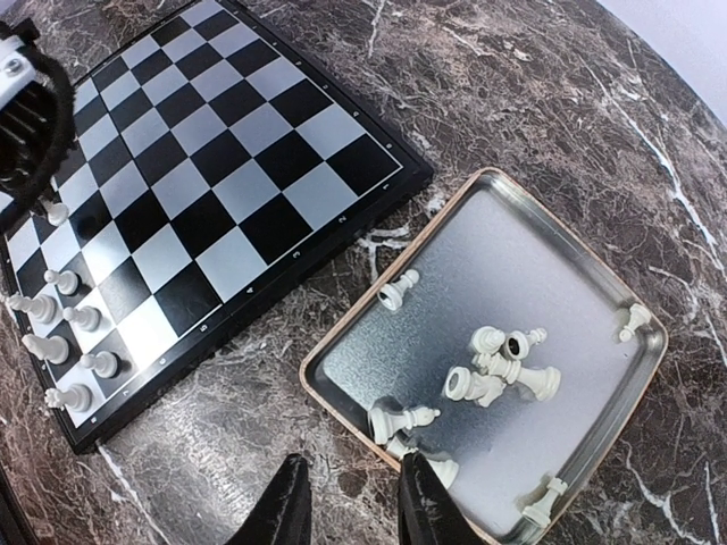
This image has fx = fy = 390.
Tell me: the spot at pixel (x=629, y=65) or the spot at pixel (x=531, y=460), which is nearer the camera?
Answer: The spot at pixel (x=531, y=460).
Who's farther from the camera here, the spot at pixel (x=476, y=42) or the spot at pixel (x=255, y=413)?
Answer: The spot at pixel (x=476, y=42).
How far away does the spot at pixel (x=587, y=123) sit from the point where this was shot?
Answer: Approx. 25 centimeters.
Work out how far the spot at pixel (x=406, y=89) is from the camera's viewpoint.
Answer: Approx. 26 centimeters.
